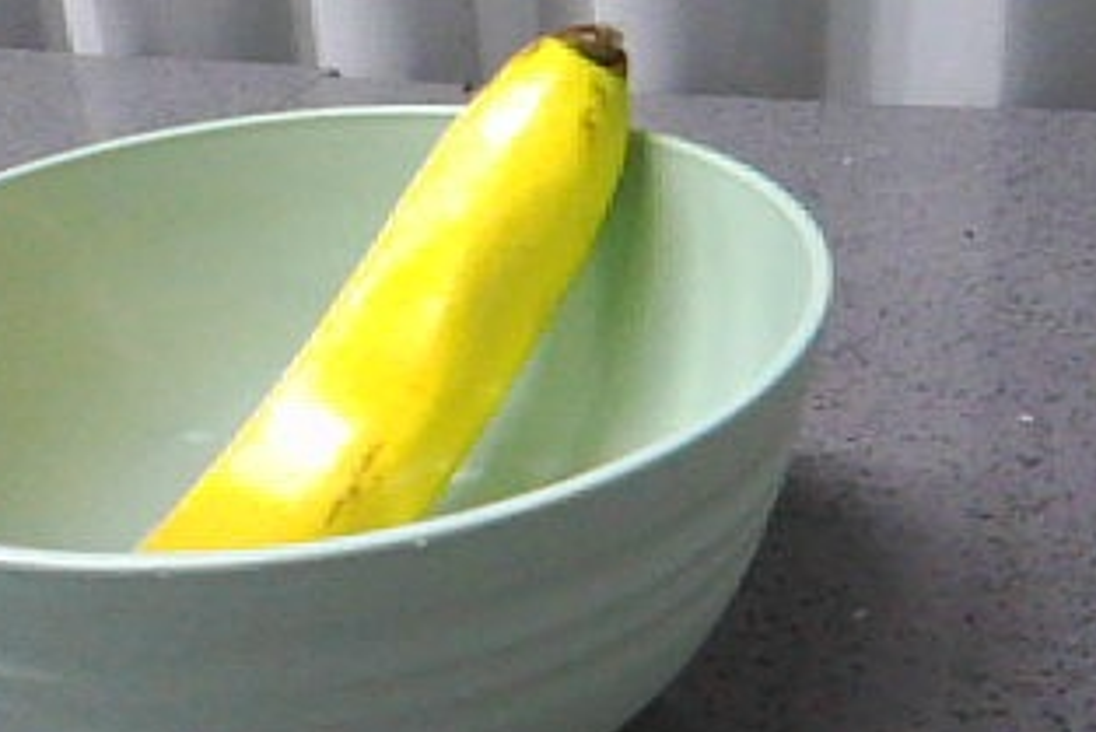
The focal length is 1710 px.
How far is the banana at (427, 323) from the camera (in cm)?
35.6
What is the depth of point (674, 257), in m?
0.363
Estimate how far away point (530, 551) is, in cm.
24.0
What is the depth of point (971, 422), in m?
0.445
